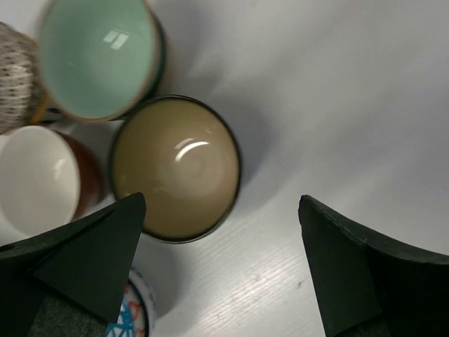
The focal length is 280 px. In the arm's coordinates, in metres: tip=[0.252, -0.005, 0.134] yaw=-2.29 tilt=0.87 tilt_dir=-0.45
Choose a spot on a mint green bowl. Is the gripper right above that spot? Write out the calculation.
Mint green bowl: pixel (100, 53)
Spot straight below the gripper: (265, 180)
Offset right in the picture ≈ -0.148 m
Offset up in the picture ≈ 0.122 m
Picture right, in the arm's axes = (cos(yaw), sin(yaw)) = (cos(-2.29), sin(-2.29)) = (-0.659, -0.752)
Picture up, in the arm's axes = (-sin(yaw), cos(yaw)) = (0.752, -0.659)
Move = offset right × picture right + offset up × picture up = -0.148 × (-0.659, -0.752) + 0.122 × (0.752, -0.659) = (0.189, 0.031) m
New position = tip + move = (0.252, -0.005) + (0.189, 0.031) = (0.441, 0.026) m
Distance to move = √(0.189² + 0.031²) = 0.192 m
Lined up (within 0.02 m)? 0.192 ≥ 0.02, so no
